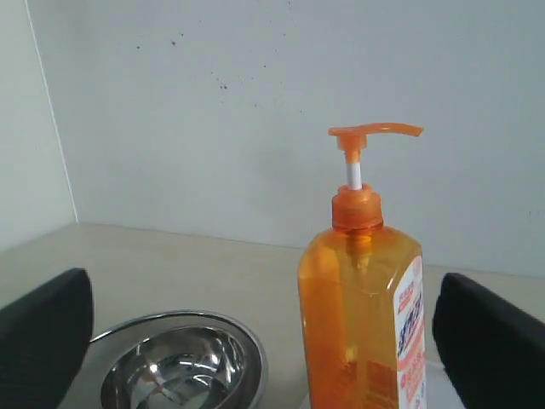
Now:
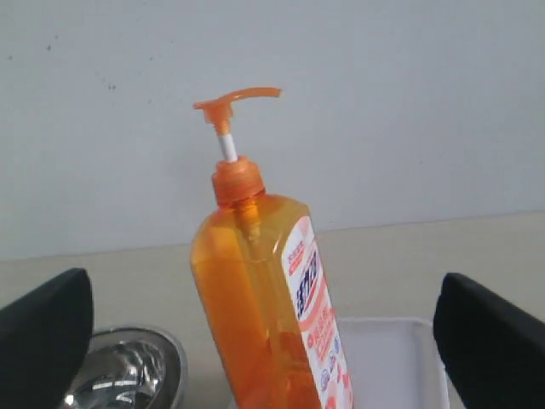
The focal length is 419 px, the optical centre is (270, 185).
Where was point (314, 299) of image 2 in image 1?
[412, 340]
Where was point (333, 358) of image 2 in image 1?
[418, 401]
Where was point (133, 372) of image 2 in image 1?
[213, 359]
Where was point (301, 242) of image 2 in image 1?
[412, 282]
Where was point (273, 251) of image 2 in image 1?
[387, 287]
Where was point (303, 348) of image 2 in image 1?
[396, 386]
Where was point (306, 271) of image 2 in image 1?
[411, 311]
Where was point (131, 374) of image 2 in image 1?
[212, 360]
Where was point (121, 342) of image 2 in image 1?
[208, 328]
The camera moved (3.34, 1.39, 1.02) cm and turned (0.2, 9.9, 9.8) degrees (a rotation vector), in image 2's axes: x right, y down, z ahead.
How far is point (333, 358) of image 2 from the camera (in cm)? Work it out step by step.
In image 1: (418, 401)
Lens distortion: small
Without the rotation = (418, 401) rotated by (-0.2, -9.9, -9.8) degrees = (373, 371)
Parallax in x = 373 - 333 = 40 px
Pixels from centre = 373 - 270 = 103 px
Depth = (focal length × move right - pixels from centre × move ahead) / parallax = (419 × 3.34 - 103 × 1.02) / 40 = (1399.46 - 105.06) / 40 = 1294.4 / 40 = 32.4 cm
